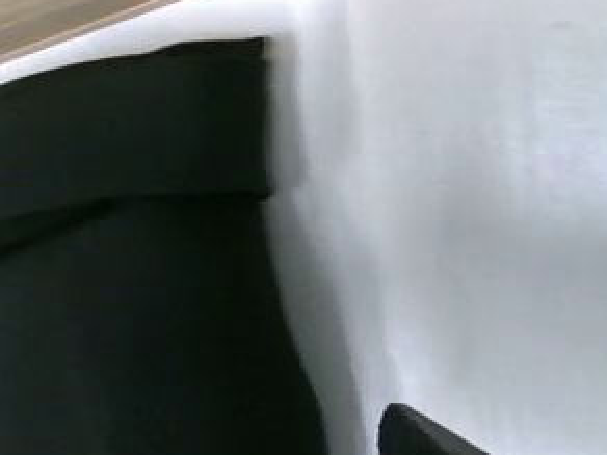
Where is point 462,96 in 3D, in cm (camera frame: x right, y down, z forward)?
(3.2, -2.6, 17.8)

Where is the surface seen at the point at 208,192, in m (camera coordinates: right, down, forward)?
(-0.022, -0.008, 0.188)

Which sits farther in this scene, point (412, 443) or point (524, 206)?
point (524, 206)

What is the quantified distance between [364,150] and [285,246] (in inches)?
1.14

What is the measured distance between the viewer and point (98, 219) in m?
0.190

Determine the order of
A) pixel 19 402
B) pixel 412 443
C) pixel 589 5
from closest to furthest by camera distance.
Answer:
pixel 412 443
pixel 589 5
pixel 19 402

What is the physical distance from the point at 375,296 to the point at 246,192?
0.125ft

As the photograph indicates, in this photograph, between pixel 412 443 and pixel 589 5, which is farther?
pixel 589 5

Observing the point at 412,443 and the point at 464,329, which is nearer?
the point at 412,443

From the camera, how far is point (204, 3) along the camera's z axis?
200 millimetres

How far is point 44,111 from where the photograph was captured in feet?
0.636

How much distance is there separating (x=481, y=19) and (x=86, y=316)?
0.107m

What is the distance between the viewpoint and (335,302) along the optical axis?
19.3cm

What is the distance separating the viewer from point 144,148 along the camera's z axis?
0.616 feet

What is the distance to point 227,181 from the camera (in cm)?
19.0

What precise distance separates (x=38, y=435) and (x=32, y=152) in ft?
0.231

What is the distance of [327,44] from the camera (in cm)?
18.8

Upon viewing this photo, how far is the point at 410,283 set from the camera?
185 mm

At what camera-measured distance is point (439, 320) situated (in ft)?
0.600

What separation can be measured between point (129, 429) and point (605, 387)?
102 millimetres

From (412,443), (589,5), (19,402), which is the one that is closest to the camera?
(412,443)

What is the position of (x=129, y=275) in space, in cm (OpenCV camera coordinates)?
(-4.0, 1.1, 18.6)

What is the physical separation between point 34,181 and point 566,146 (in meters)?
0.118
